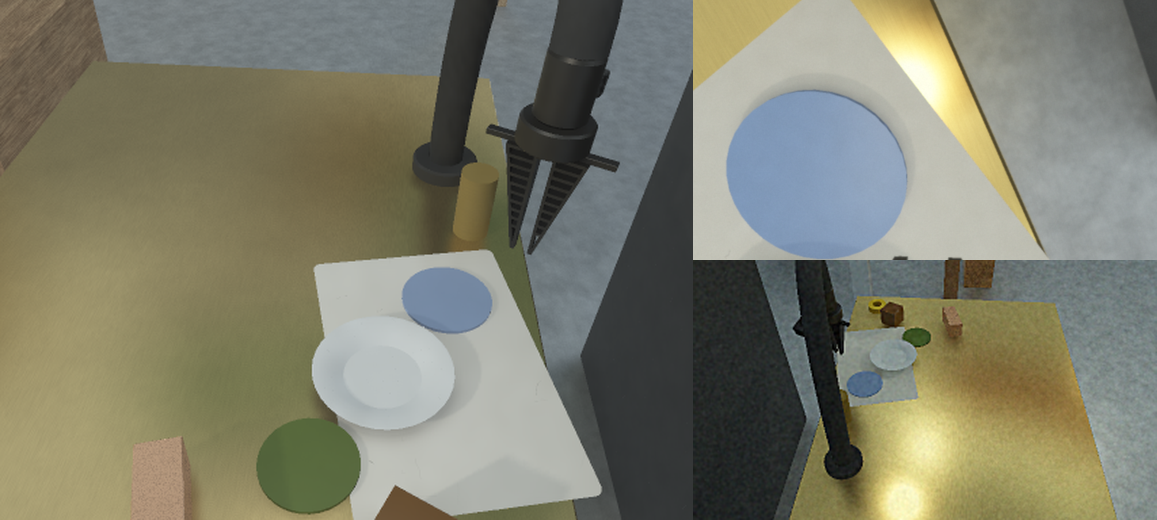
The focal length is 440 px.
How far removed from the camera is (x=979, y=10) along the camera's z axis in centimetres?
92.6

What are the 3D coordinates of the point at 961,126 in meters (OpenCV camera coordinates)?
(0.020, -0.002, 0.238)

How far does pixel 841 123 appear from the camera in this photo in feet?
0.773

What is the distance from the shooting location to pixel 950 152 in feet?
0.796

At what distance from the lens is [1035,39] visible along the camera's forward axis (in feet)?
3.080

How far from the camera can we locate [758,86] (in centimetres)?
23.5

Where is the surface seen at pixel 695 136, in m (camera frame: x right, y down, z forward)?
(-0.128, 0.004, 0.245)

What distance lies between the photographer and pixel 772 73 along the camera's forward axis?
233mm

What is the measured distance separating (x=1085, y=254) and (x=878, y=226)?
96.7 cm

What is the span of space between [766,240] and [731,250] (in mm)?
27

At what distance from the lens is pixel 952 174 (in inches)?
9.70

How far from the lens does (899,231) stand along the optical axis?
0.258 meters

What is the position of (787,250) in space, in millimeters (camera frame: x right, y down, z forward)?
(-81, 71, 260)

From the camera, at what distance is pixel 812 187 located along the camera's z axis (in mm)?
247

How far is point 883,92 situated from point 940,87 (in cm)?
3.1
